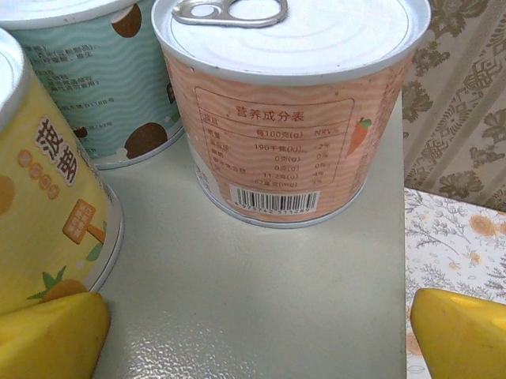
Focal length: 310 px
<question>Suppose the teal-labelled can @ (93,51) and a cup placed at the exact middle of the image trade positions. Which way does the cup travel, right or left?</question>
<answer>Left.</answer>
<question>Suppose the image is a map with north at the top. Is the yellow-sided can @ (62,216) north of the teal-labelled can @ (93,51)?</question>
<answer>No.</answer>
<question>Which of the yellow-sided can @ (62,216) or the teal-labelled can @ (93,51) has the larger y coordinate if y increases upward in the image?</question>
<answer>The teal-labelled can.</answer>
